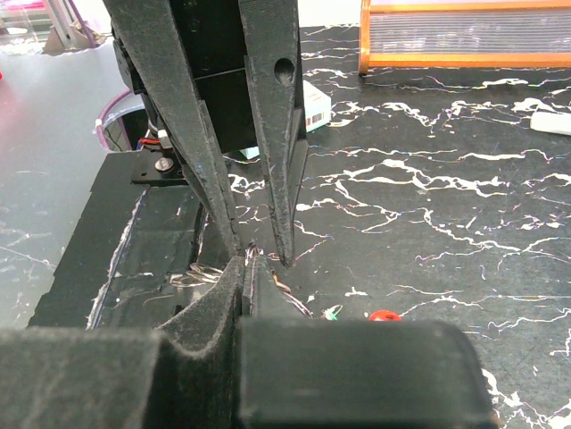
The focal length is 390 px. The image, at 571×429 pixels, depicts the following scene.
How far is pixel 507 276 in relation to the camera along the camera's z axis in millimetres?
306

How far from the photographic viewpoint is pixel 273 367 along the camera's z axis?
0.031m

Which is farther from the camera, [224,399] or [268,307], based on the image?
[268,307]

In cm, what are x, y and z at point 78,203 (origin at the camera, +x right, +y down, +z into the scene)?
(-21.5, -1.2, 38.9)

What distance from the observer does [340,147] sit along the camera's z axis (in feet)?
1.396

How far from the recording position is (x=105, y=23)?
67.7 cm

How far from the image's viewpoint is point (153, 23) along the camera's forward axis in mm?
135

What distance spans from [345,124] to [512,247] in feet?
0.712

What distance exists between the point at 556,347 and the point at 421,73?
373mm

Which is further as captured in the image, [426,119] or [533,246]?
[426,119]

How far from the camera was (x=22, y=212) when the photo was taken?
1.264 ft

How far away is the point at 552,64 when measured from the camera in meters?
0.475

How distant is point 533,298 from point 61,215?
16.64 inches

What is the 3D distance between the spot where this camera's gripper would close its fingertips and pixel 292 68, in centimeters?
7.8

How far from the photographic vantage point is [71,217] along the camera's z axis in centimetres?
37.5

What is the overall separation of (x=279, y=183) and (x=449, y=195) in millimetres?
261

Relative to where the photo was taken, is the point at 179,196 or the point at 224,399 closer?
the point at 224,399

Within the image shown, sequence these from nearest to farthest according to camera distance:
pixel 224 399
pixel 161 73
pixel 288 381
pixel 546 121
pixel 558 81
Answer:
1. pixel 288 381
2. pixel 224 399
3. pixel 161 73
4. pixel 546 121
5. pixel 558 81

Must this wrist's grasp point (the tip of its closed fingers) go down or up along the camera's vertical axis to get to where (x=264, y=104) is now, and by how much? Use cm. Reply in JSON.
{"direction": "up", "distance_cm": 6.2}

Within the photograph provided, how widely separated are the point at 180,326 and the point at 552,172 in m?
0.416

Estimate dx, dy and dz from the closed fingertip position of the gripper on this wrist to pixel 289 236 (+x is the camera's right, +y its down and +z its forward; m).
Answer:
(0.016, -0.010, 0.011)

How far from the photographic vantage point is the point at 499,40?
21.12 inches

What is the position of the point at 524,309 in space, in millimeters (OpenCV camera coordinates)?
(173, 69, 286)

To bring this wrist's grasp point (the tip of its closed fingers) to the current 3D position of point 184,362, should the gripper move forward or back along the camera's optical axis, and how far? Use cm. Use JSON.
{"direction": "back", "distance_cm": 10.6}

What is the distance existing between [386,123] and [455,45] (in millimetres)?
188

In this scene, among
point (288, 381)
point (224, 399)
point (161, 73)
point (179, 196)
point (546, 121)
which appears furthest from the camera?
point (546, 121)

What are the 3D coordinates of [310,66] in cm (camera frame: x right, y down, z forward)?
(3.4, -20.9, 55.2)
